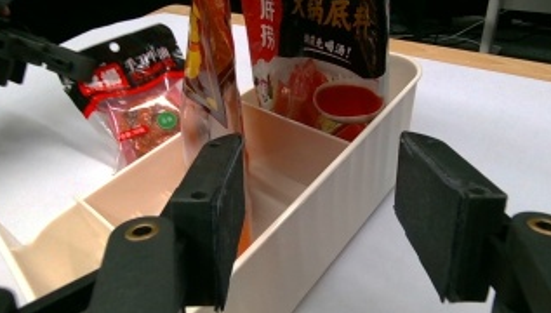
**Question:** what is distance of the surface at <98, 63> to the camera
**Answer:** Roughly 0.330 metres.

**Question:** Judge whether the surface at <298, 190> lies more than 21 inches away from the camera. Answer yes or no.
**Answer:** no

